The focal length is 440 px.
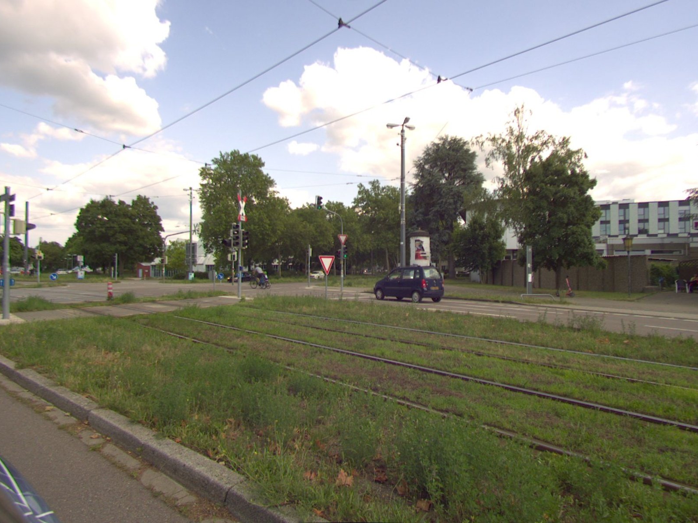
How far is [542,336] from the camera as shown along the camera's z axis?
29.9 ft

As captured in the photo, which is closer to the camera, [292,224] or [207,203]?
[207,203]

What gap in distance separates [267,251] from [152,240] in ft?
59.3

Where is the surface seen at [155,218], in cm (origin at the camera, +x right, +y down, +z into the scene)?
(-3093, -672, 7011)

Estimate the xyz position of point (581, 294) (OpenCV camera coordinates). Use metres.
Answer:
(14.05, 1.94, 26.15)

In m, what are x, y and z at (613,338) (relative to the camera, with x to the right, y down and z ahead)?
(5.19, 1.48, 8.47)

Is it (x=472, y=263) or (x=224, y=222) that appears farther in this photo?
(x=224, y=222)

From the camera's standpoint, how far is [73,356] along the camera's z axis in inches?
274

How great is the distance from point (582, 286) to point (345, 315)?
23.8 meters

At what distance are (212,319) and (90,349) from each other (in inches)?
187

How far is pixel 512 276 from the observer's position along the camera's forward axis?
3859cm

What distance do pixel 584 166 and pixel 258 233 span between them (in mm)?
42272

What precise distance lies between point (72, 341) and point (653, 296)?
26330 mm

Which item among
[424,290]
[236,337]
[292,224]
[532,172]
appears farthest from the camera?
[292,224]

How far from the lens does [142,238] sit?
66311mm

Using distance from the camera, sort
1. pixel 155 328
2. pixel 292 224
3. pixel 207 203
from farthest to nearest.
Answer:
pixel 292 224, pixel 207 203, pixel 155 328

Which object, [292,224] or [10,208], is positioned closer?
[10,208]

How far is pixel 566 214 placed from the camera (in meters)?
24.6

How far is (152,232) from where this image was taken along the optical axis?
67.3m

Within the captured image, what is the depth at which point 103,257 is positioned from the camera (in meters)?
71.7

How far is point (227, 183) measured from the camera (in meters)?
65.3

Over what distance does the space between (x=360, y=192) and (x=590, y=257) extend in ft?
111

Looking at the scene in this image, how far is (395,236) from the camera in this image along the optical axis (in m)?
54.8
